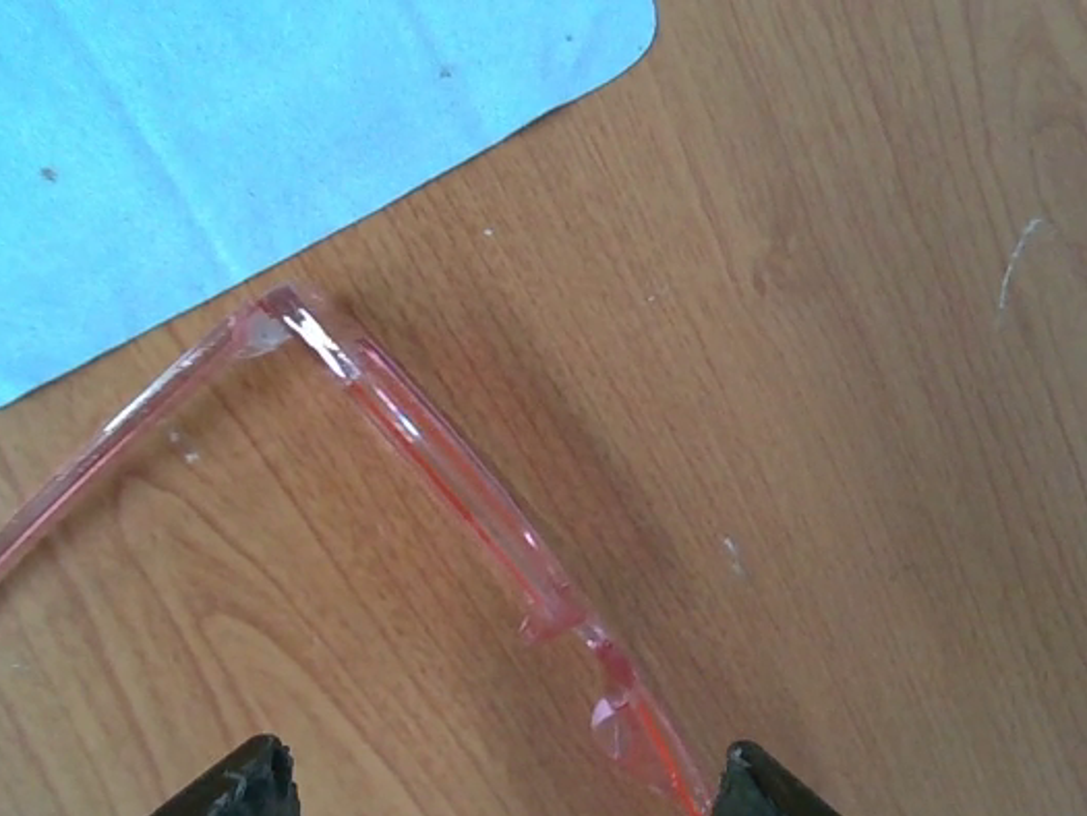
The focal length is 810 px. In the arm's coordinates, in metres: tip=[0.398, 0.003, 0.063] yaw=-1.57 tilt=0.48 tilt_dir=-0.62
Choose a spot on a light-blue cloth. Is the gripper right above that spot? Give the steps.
Light-blue cloth: pixel (185, 146)
Going straight down, the gripper lands at: (423, 647)
Offset right in the image ≈ -0.037 m
Offset up in the image ≈ 0.085 m
Image right, in the arm's axes = (cos(yaw), sin(yaw)) = (cos(-1.57), sin(-1.57)) = (0.001, -1.000)
Image up, in the arm's axes = (-sin(yaw), cos(yaw)) = (1.000, 0.001)
Move = offset right × image right + offset up × image up = -0.037 × (0.001, -1.000) + 0.085 × (1.000, 0.001) = (0.085, 0.037) m
Target = tip + move = (0.398, 0.003) + (0.085, 0.037) = (0.483, 0.040) m
Distance to move = √(0.085² + 0.037²) = 0.093 m
Lined up (within 0.02 m)? 0.093 ≥ 0.02, so no
